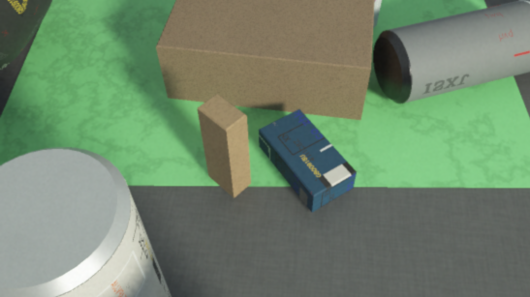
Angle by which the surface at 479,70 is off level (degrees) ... 77
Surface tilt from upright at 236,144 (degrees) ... 0
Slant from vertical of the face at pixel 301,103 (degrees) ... 0
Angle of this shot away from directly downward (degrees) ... 36
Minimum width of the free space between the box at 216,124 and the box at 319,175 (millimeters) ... 20
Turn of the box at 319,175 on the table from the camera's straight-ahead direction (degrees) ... 32
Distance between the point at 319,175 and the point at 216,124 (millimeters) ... 76
